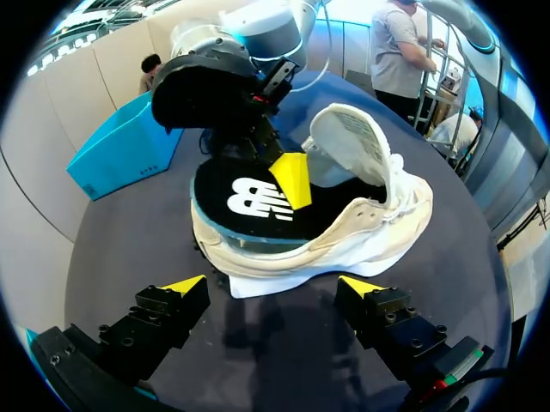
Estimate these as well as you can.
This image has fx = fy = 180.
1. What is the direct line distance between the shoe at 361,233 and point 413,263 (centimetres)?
about 14 centimeters
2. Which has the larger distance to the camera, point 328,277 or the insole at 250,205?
point 328,277
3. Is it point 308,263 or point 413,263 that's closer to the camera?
point 308,263
